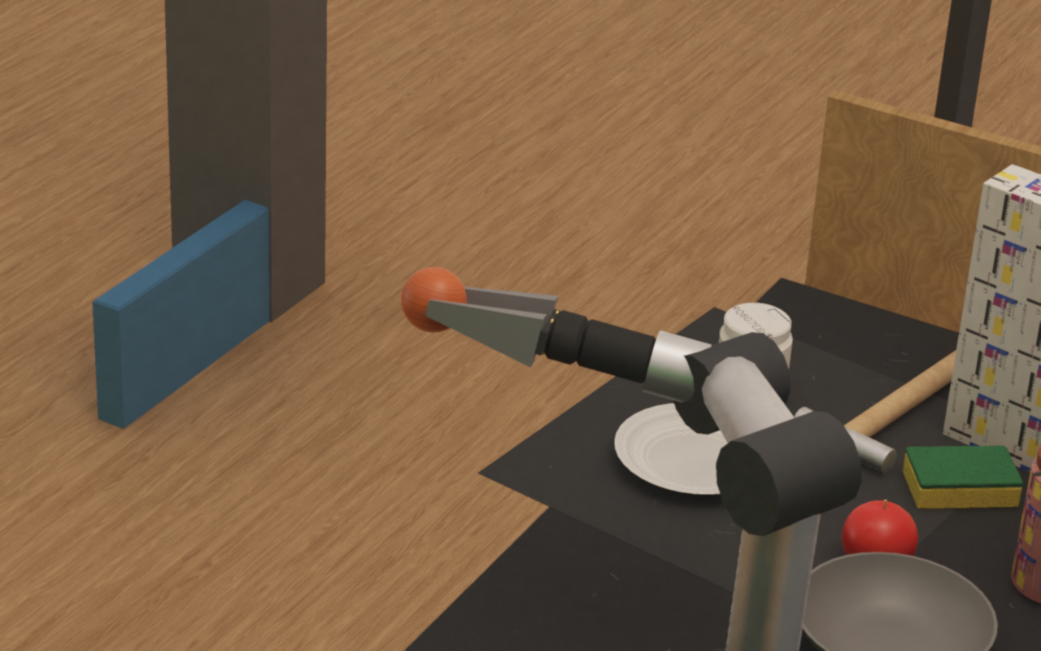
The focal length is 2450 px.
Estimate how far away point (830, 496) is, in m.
1.736
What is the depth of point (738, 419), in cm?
186.5
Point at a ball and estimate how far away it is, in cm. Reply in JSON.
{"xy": [428, 290], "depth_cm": 209.7}
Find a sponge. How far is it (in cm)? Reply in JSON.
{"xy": [962, 477], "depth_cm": 239.6}
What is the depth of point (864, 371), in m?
2.615
